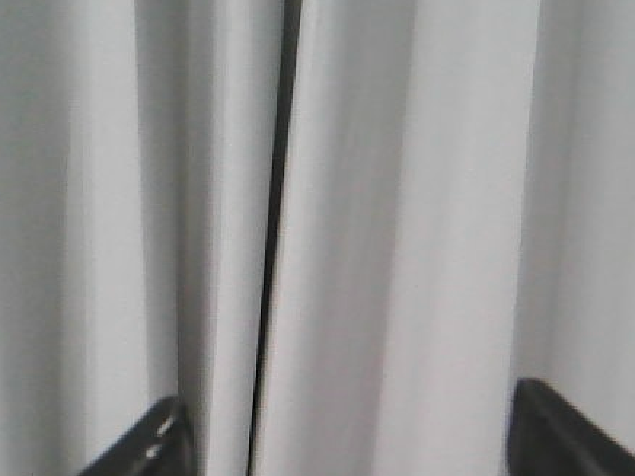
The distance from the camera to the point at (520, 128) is 60.4 cm.
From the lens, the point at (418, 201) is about 64.9 cm away.
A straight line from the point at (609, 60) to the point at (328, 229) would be 28.7 cm long.
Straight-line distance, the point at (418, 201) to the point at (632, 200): 19.3 cm.
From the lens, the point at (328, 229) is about 62.5 cm away.
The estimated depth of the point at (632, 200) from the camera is 64.2 cm.
